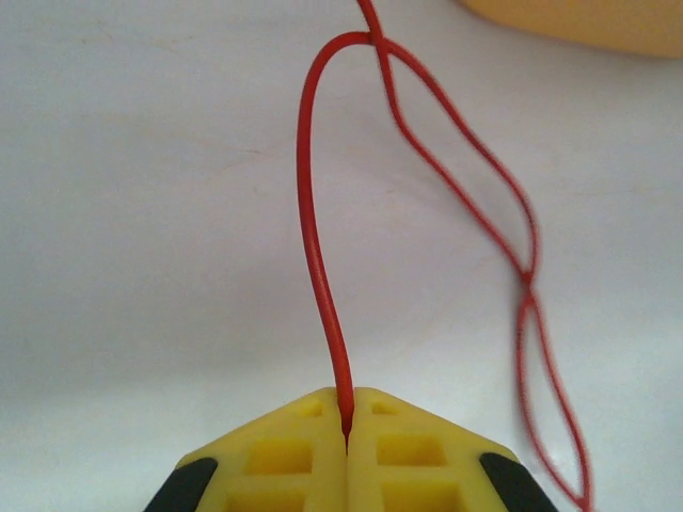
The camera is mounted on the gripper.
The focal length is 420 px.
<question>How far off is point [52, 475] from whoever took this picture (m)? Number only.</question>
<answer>0.135</answer>
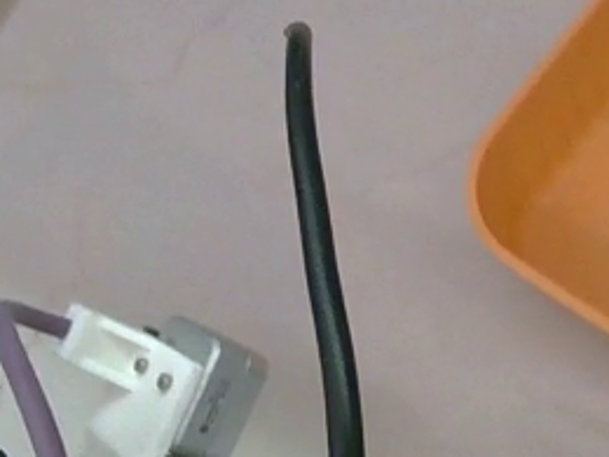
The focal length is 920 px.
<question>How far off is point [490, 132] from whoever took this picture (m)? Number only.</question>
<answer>0.418</answer>
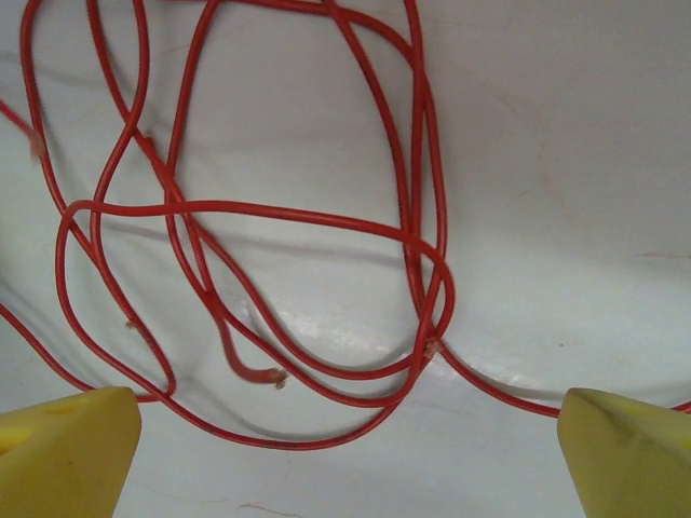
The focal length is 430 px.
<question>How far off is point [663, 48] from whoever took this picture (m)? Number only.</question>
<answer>0.113</answer>
